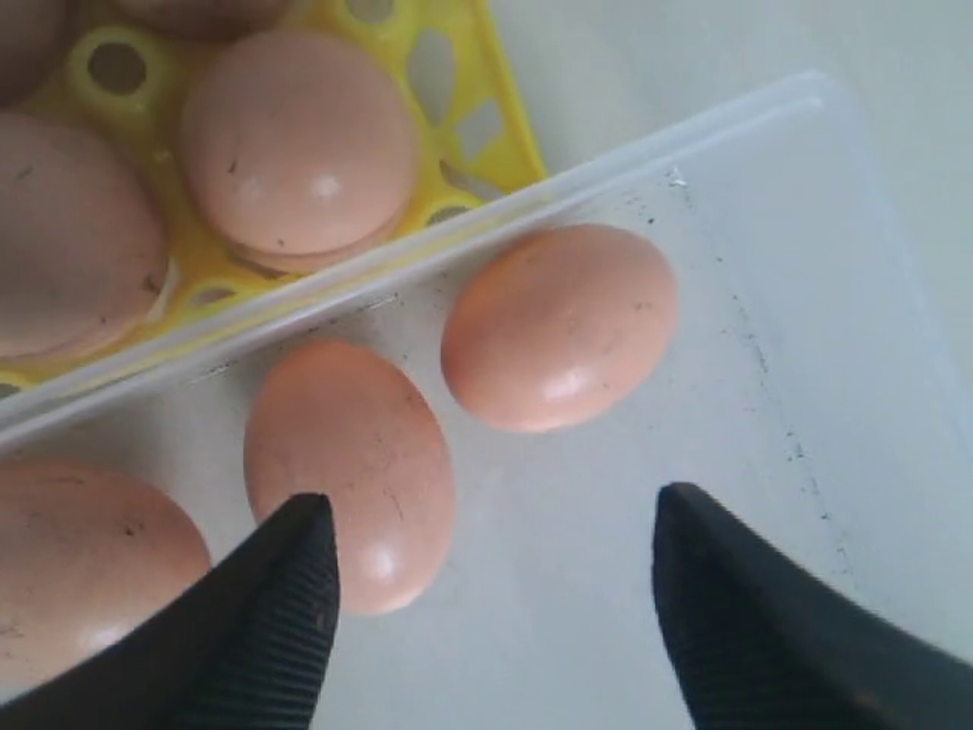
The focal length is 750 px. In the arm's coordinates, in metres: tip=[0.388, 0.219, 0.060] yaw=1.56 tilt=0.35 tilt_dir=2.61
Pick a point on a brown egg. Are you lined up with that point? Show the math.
Brown egg: at (342, 429)
Spot straight below the gripper: (455, 484)
Error right in the image: about -0.023 m
Error up in the image: about 0.013 m
Image right, in the arm's axes = (cos(yaw), sin(yaw)) = (cos(1.56), sin(1.56)) = (0.011, 1.000)
Image up, in the arm's axes = (-sin(yaw), cos(yaw)) = (-1.000, 0.011)
Move = error right * image right + error up * image up = -0.023 * (0.011, 1.000) + 0.013 * (-1.000, 0.011) = (-0.013, -0.023) m
New position = tip + move = (0.388, 0.219) + (-0.013, -0.023) = (0.375, 0.196) m
Length of the move = sqrt((-0.013)^2 + (-0.023)^2) = 0.026 m
Lined up (within 0.02 m)? 0.026 >= 0.02, so no
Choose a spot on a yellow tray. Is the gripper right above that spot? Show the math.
Yellow tray: at (441, 49)
Spot straight below the gripper: (455, 484)
Error right in the image: about -0.002 m
Error up in the image: about 0.095 m
Image right, in the arm's axes = (cos(yaw), sin(yaw)) = (cos(1.56), sin(1.56)) = (0.011, 1.000)
Image up, in the arm's axes = (-sin(yaw), cos(yaw)) = (-1.000, 0.011)
Move = error right * image right + error up * image up = -0.002 * (0.011, 1.000) + 0.095 * (-1.000, 0.011) = (-0.095, -0.001) m
New position = tip + move = (0.388, 0.219) + (-0.095, -0.001) = (0.293, 0.218) m
Length of the move = sqrt((-0.095)^2 + (-0.001)^2) = 0.095 m
Lined up (within 0.02 m)? 0.095 >= 0.02, so no
